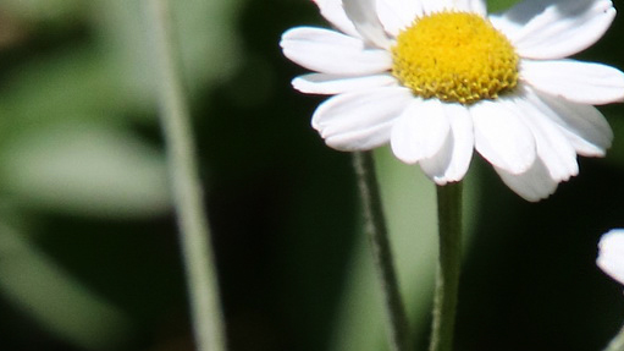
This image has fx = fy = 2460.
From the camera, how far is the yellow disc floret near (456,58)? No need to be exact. 0.17 meters
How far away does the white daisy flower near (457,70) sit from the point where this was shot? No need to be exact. 0.17 meters
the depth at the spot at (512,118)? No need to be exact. 0.17 meters
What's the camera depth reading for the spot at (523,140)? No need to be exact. 0.17 meters
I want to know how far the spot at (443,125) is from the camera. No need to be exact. 0.17 meters
